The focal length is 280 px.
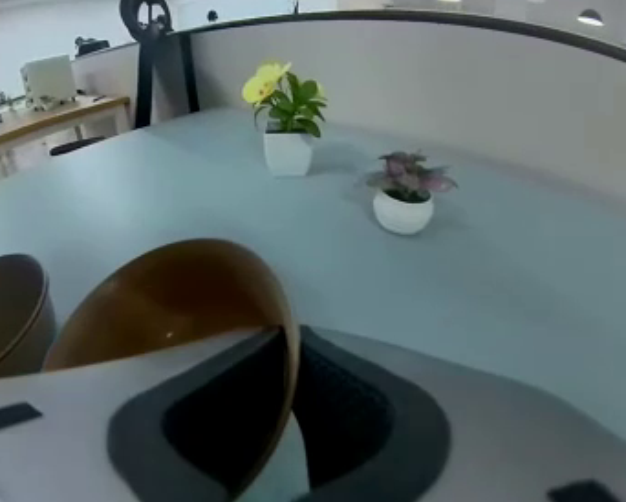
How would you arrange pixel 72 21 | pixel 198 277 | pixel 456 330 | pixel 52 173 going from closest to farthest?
pixel 198 277, pixel 456 330, pixel 52 173, pixel 72 21

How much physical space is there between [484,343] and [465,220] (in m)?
0.166

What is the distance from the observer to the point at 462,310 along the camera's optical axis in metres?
0.218

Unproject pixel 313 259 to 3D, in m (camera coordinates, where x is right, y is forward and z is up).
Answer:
(0.001, 0.259, -0.008)

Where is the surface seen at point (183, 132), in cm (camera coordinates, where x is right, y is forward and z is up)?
(-28.7, 53.1, 25.5)

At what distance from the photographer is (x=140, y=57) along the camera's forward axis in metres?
0.473

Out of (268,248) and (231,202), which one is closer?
(268,248)

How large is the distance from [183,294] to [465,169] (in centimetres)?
46.0

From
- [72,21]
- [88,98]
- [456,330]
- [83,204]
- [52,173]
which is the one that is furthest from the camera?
[72,21]

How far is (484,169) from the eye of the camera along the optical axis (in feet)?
1.393

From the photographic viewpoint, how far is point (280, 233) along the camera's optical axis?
0.933 feet

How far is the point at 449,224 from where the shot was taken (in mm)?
305

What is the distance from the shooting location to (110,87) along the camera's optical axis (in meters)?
1.058

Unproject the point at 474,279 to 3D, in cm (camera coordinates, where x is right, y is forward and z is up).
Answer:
(14.9, 24.2, -3.0)

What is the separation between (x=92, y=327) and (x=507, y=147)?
24.51 inches

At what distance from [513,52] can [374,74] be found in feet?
0.885

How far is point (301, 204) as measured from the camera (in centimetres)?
32.9

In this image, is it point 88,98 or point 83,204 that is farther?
point 88,98

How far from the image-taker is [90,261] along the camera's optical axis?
232 millimetres

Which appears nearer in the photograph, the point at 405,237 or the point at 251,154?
the point at 405,237

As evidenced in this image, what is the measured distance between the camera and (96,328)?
12.7cm

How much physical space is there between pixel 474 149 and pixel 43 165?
87.5cm

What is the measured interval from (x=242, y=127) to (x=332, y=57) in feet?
0.845
